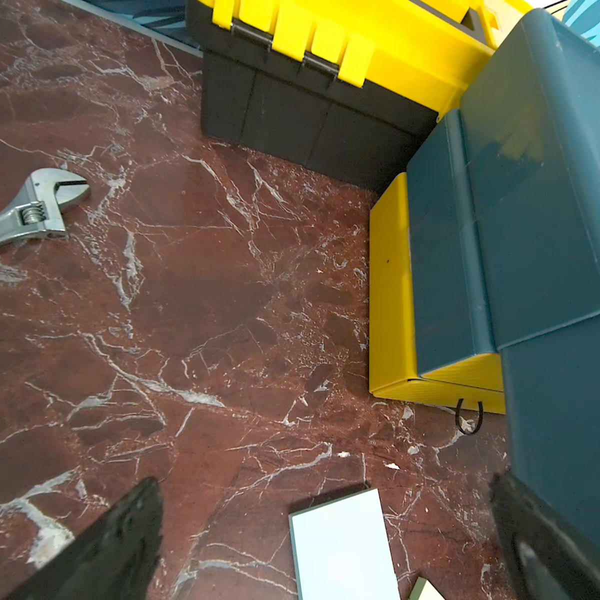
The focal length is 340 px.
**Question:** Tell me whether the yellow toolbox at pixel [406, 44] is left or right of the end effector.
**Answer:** right

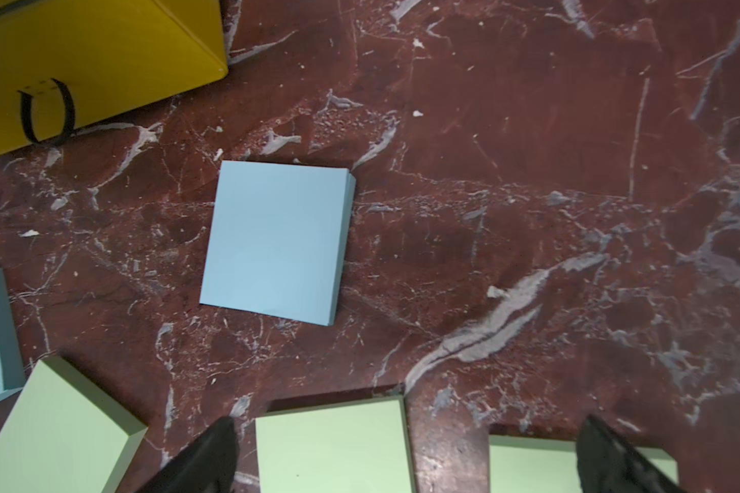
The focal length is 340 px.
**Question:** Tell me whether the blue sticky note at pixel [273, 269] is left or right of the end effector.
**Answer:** left

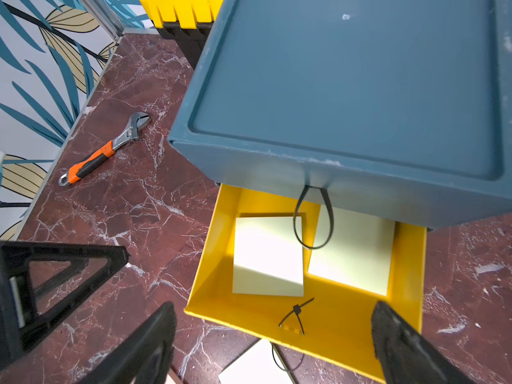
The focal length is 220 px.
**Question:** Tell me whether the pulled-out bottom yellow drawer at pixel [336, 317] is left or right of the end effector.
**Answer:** right

